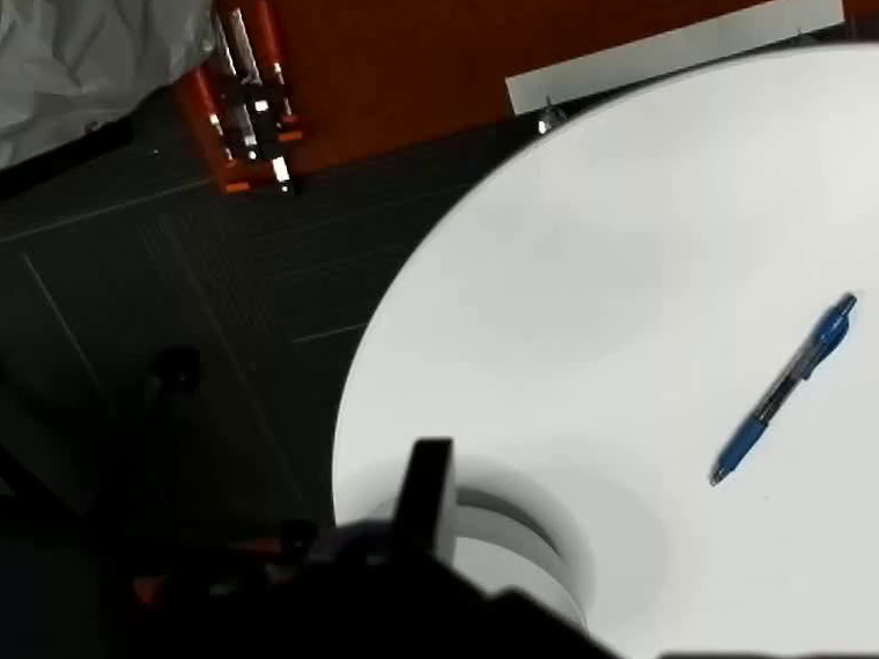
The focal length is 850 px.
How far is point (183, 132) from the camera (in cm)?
124.0
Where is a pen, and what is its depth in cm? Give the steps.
Pixel: (831, 328)
Edges: (713, 484), (855, 297)
Size in pixels = sqrt((855 - 713)^2 + (484 - 297)^2) = 235 px
True size: about 13.3 cm
Depth = focal length * true size / size in pixels = 850 * 13.3 / 235 = 48.1 cm
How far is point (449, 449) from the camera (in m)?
0.148
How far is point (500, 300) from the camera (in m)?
0.476
